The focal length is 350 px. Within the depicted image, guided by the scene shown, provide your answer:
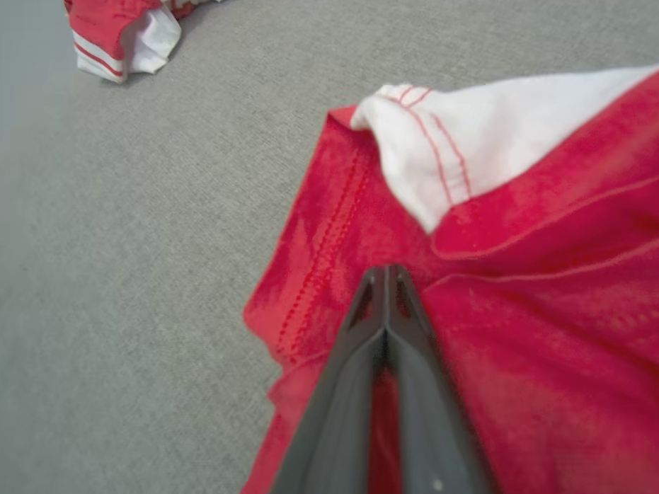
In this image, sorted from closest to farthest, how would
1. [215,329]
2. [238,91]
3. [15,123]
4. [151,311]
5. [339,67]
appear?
[215,329] < [151,311] < [339,67] < [238,91] < [15,123]

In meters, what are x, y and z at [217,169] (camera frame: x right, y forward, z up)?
(-0.057, 0.188, 0.040)

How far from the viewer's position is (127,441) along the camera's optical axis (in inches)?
5.71

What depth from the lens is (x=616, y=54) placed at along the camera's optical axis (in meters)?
0.130

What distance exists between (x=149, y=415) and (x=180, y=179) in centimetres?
11.5

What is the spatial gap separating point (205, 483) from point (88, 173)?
20.9cm

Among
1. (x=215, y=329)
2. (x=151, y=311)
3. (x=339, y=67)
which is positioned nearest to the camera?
(x=215, y=329)

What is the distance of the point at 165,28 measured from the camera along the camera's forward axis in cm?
26.4

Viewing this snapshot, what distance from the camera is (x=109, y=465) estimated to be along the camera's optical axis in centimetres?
14.6

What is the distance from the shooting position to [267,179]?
170 mm

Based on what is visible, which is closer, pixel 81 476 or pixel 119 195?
pixel 81 476

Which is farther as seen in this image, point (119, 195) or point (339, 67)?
point (119, 195)

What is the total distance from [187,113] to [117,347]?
139mm

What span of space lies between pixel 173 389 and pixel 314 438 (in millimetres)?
106

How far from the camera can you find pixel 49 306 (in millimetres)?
205

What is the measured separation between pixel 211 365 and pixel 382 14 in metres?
0.205

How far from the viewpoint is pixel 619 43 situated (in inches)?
5.22

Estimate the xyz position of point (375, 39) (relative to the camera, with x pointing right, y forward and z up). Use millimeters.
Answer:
(25, 189, 114)

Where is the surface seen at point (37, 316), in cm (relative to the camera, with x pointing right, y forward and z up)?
(-16.0, 20.7, -3.8)

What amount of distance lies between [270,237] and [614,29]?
0.585 feet

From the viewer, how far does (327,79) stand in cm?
18.6

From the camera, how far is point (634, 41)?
13.1 cm
